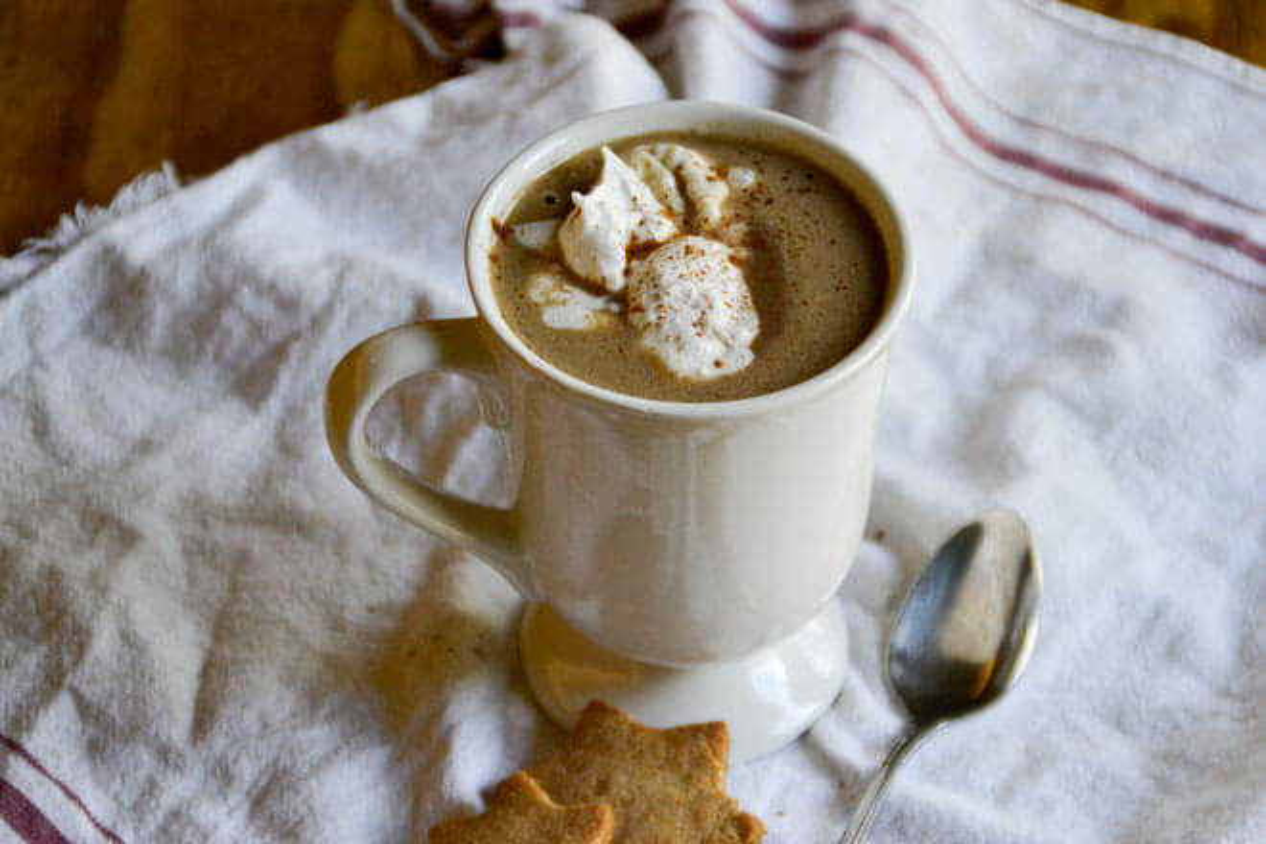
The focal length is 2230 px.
check: width of the mug handle @ (390, 474) < 3.1 inches? Yes or no?
yes
check: width of the white ceramic mug @ (643, 465) < 5.5 inches? Yes or no?
yes
Give me a length estimate for the mug pedestal base.
2.6 inches
What would a ruler say the latte in mug @ (689, 267) is, lengthwise?
2.9 inches
Depth of the mug handle @ (390, 474) from the viewer?
17.6 inches
The mug rim, length end to end?
3.4 inches
Please compare the white ceramic mug @ (643, 465) and the mug pedestal base and say which is nearer to the camera.
the white ceramic mug
